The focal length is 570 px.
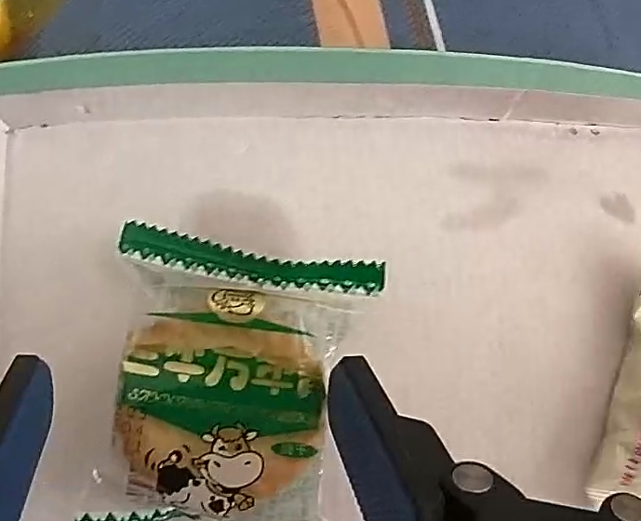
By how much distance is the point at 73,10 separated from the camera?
0.161 metres

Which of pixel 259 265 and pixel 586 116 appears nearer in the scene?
pixel 259 265

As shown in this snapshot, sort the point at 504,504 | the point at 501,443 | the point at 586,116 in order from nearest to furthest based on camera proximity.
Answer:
1. the point at 504,504
2. the point at 501,443
3. the point at 586,116

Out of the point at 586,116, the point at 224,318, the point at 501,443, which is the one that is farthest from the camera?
the point at 586,116

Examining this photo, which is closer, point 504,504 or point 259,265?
point 504,504

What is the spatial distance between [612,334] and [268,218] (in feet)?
0.398

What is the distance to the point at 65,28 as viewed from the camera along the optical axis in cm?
15.9

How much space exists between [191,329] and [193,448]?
0.027m

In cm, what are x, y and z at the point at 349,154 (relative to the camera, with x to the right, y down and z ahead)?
(0.9, -3.1, 16.7)

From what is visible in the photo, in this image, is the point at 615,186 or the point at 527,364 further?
the point at 615,186

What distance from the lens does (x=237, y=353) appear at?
123 mm

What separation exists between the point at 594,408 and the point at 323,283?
0.345ft

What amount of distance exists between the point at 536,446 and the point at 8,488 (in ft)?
0.466

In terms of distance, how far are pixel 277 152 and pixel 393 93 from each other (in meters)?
0.039

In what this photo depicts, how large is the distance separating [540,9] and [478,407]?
6.13 inches

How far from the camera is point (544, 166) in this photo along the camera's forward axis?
0.184m

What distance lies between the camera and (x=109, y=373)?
0.450ft

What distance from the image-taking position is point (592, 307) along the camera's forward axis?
175 mm

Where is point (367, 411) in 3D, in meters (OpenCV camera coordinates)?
(0.009, 0.027, 0.102)

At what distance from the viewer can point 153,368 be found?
0.120 m

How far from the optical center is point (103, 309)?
14.1cm

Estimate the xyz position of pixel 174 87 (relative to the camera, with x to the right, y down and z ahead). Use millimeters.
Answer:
(-38, -46, 144)

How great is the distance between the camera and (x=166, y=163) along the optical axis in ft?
0.504
